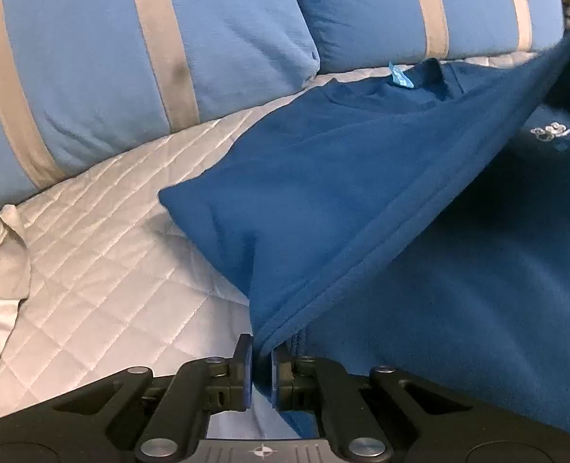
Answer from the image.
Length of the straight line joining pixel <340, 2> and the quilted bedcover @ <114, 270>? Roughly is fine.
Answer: 43 cm
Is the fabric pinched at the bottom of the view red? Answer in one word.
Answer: No
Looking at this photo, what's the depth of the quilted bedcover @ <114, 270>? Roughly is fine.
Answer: 27 cm
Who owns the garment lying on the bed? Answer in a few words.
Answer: Can't tell from the photo
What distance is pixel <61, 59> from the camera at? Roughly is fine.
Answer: 32 cm
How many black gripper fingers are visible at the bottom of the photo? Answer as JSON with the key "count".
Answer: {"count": 2}
